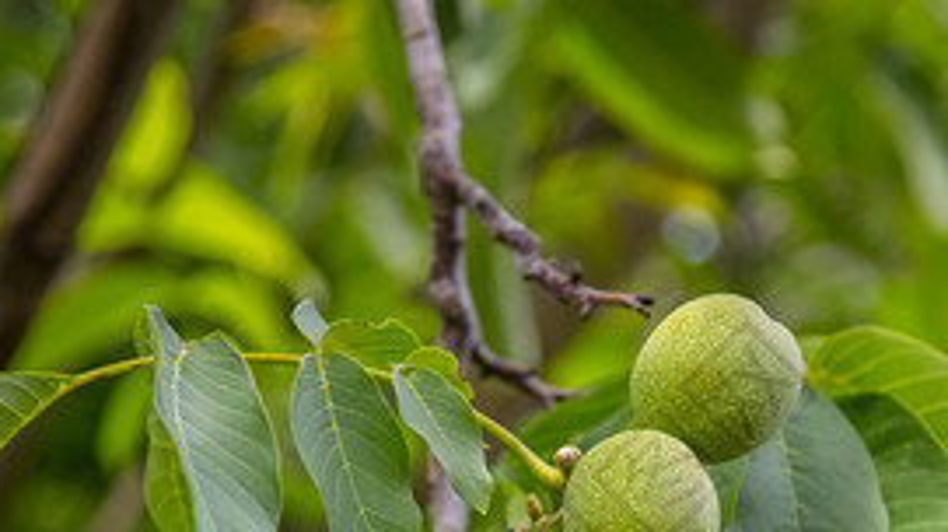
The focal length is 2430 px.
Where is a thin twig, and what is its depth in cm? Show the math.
Position in the image: (536, 257)
Edge pixels: (453, 176), (645, 316)
Apparent size = √((645 − 453)² + (316 − 176)²) = 238 px
Actual size ≈ 6.5 cm
Depth = focal length × actual size ÷ apparent size = 2430 × 6.5 ÷ 238 = 66.4 cm
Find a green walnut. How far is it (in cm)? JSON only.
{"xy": [641, 523], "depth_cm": 55.8}
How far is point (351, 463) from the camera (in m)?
0.574
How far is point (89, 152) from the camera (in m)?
0.871
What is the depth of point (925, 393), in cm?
63.6
